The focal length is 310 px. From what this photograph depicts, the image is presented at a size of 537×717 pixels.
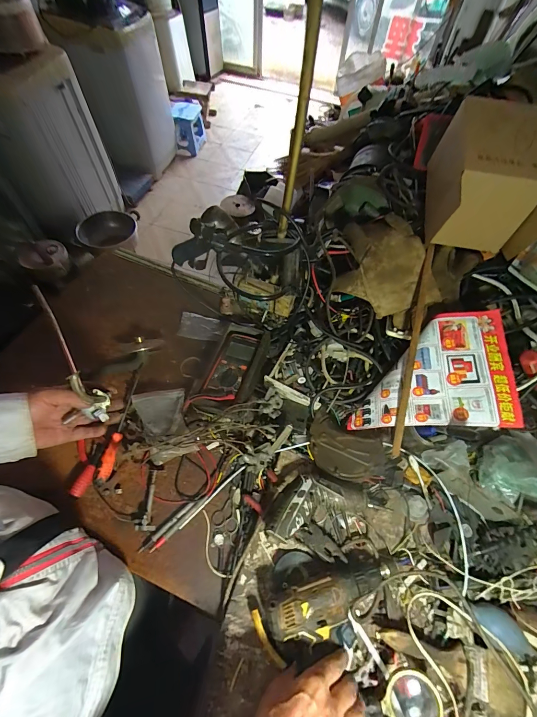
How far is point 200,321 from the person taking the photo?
0.770 m

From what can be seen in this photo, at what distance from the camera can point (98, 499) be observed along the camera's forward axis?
0.578 meters

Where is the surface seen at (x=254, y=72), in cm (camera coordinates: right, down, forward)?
(-7.8, -157.3, 173.5)

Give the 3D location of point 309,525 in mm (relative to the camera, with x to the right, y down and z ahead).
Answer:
(69, 283, 534)

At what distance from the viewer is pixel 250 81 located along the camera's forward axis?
1.779 m

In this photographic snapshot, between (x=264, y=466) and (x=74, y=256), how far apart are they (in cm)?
179.1

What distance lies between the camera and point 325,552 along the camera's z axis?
0.518 metres

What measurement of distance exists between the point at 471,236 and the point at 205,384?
1.913 feet

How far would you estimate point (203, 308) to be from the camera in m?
0.792

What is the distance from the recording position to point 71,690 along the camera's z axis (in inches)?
13.84

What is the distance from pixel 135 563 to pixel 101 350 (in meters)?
0.443

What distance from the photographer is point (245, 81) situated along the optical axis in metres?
1.780

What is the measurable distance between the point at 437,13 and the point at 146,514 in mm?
2980

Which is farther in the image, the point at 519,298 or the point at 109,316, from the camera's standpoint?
the point at 109,316

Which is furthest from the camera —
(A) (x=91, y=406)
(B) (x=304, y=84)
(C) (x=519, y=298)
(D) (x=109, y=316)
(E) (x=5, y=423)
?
(D) (x=109, y=316)

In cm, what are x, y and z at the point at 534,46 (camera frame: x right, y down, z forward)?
(71.3, -83.5, 84.3)

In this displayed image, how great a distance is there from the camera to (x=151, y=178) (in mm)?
1867

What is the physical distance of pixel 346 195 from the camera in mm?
693

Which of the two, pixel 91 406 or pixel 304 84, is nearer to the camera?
pixel 304 84

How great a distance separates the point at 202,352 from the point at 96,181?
200.9 centimetres

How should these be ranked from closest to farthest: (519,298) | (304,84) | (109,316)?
1. (304,84)
2. (519,298)
3. (109,316)

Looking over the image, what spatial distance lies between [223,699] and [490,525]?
1.654 ft

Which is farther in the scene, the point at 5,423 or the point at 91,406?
the point at 91,406
